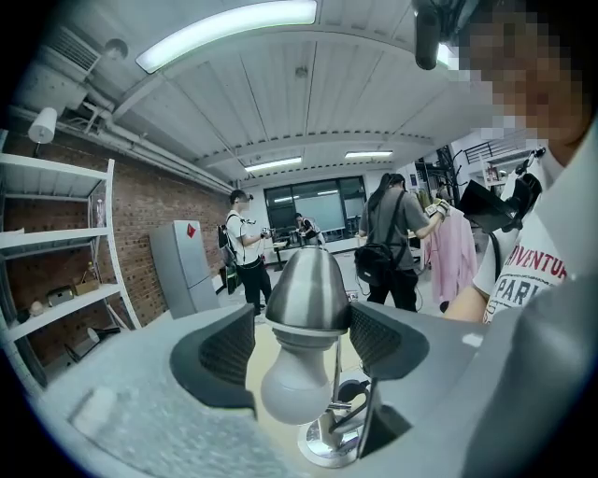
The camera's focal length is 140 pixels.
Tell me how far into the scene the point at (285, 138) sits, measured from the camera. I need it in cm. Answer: 211.4 cm.
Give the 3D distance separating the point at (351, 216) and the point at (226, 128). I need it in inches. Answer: 149.3 in.
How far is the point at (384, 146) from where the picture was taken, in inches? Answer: 102.3 in.
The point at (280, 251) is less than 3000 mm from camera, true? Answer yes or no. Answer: No.
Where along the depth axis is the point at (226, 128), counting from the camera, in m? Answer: 1.557 m.
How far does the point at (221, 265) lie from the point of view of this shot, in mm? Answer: 2919 mm.
